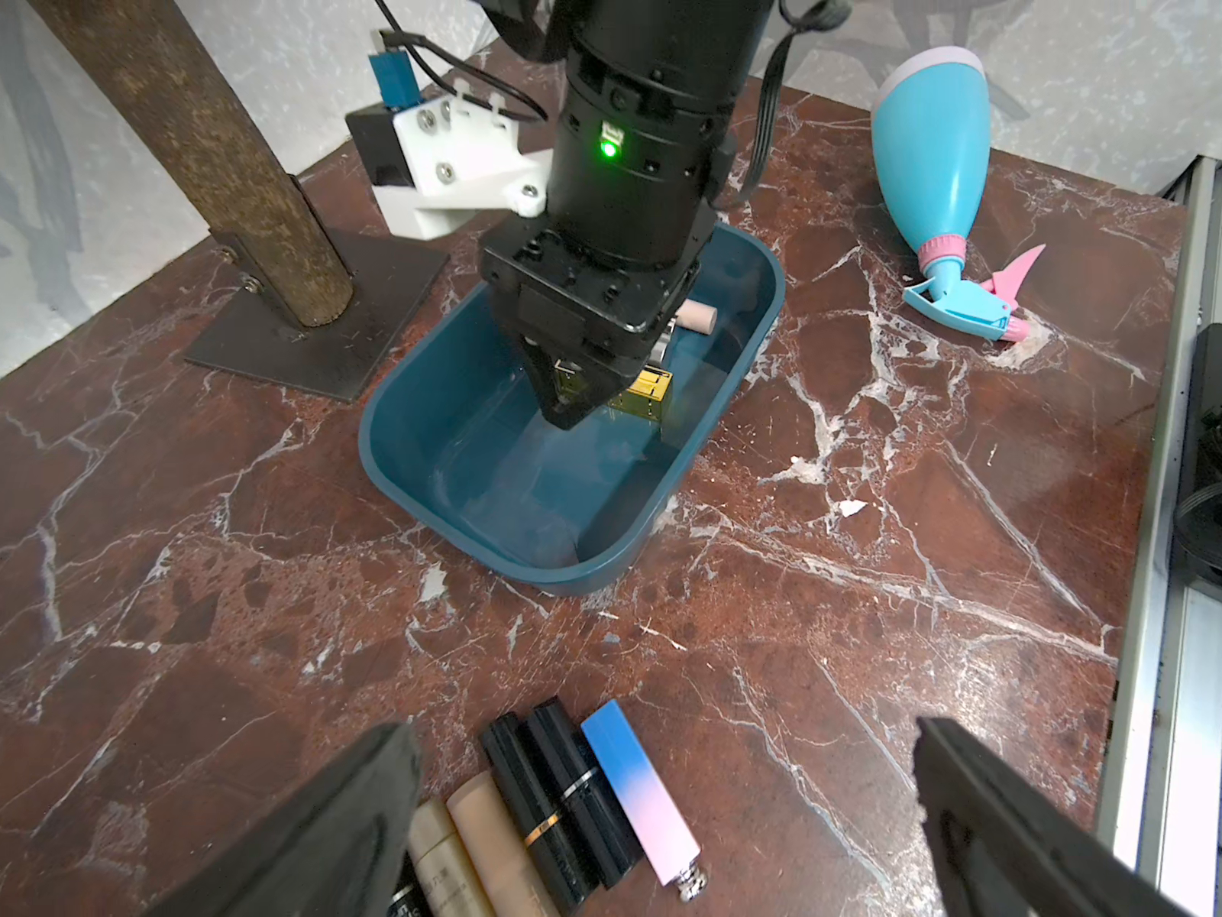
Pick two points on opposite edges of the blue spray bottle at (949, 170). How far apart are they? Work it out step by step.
Actual size ≈ 21.1 cm
Opposite edges: (923, 52), (986, 339)
Size in the image = √((986 − 923)² + (339 − 52)²) = 294 px
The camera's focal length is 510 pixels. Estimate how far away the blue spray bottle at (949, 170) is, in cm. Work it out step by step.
Depth = focal length × actual size / size in the image = 510 × 21.1 / 294 = 36.6 cm
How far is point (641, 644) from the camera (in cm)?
27.5
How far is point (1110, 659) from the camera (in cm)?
26.7
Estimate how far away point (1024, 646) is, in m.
0.27
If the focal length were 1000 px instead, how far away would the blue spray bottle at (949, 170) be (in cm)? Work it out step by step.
Depth = focal length × actual size / size in the image = 1000 × 21.1 / 294 = 71.8 cm
